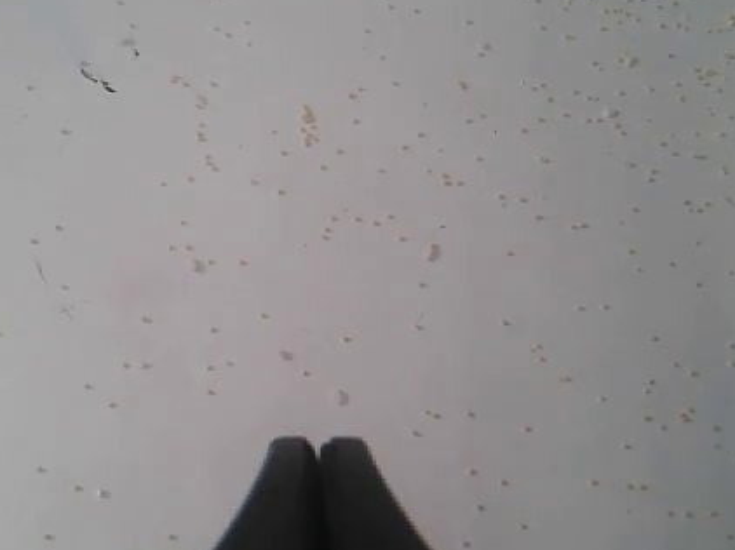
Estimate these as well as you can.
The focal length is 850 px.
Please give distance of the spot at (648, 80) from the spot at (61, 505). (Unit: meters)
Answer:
About 0.249 meters, straight-line.
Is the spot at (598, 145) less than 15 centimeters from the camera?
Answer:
No.
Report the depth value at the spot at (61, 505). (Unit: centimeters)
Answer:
It's 26.7 centimeters away.
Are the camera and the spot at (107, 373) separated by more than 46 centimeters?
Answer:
No.
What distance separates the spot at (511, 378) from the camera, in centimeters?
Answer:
Its depth is about 29.3 centimeters.
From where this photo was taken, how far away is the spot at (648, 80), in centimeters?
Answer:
31.9 centimeters, roughly.
